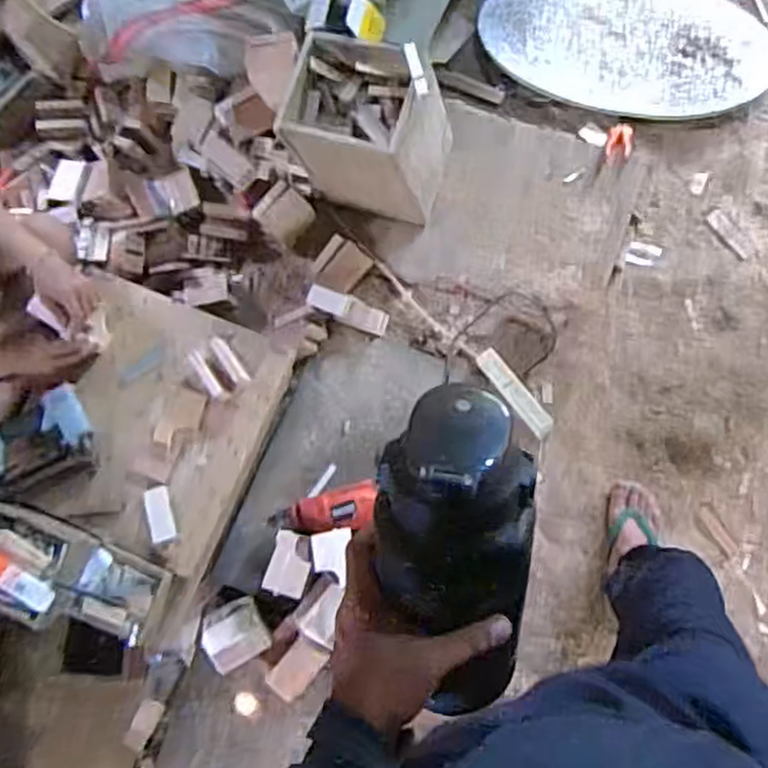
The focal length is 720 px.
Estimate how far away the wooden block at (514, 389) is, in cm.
143.9
